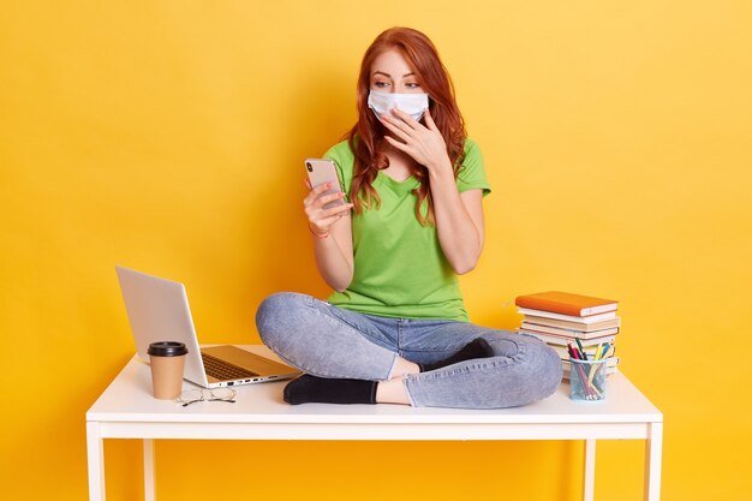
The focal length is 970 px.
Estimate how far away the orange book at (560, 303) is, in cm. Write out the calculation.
Edges: (519, 296), (613, 310)
Real size ≈ 21.8 cm
Size in the image = √((613 − 519)² + (310 − 296)²) = 95 px
Depth = focal length × real size / size in the image = 970 × 21.8 / 95 = 222.6 cm
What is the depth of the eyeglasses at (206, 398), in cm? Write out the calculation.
Edges: (176, 400), (236, 395)
Real size ≈ 12.5 cm
Size in the image = √((236 − 176)² + (400 − 395)²) = 60 px
Depth = focal length × real size / size in the image = 970 × 12.5 / 60 = 202.1 cm
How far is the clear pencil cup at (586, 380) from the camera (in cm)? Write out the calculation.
Edges: (588, 360), (588, 401)
Real size ≈ 8.5 cm
Size in the image = 401 − 360 = 41 px
Depth = focal length × real size / size in the image = 970 × 8.5 / 41 = 201.1 cm
